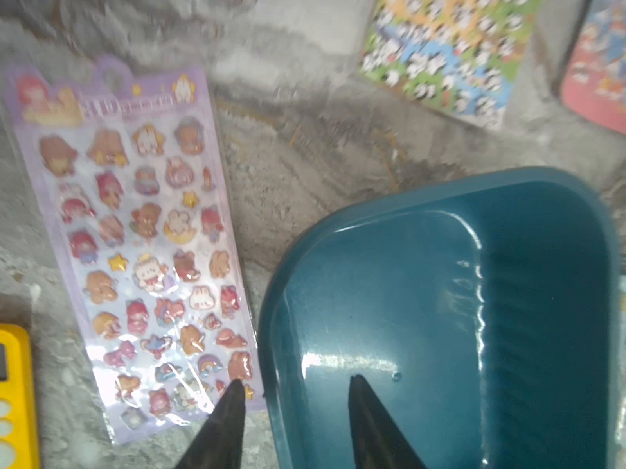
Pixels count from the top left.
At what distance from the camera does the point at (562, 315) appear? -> 14.6 centimeters.
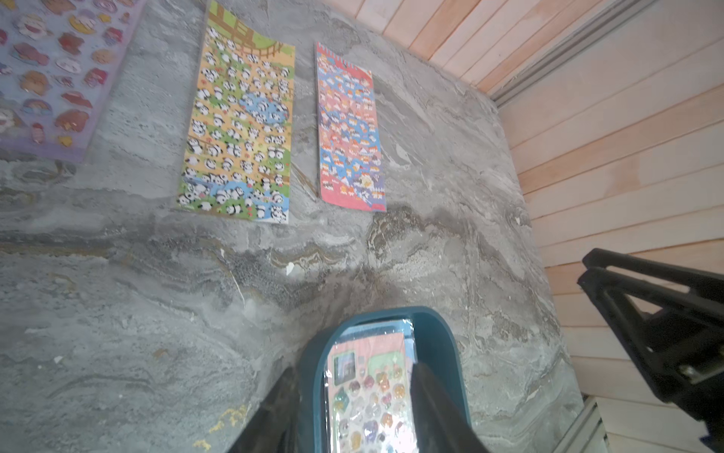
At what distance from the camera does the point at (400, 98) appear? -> 43.1 centimeters.
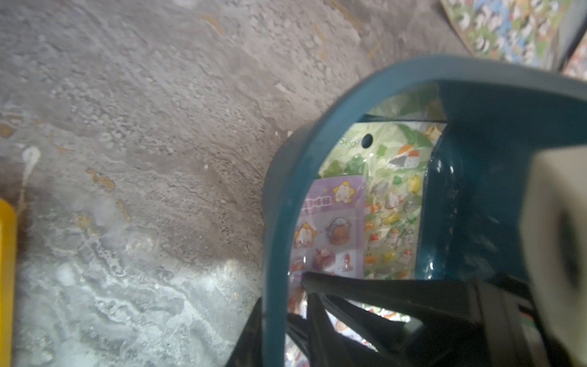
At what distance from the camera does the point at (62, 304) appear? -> 9.5 centimeters.
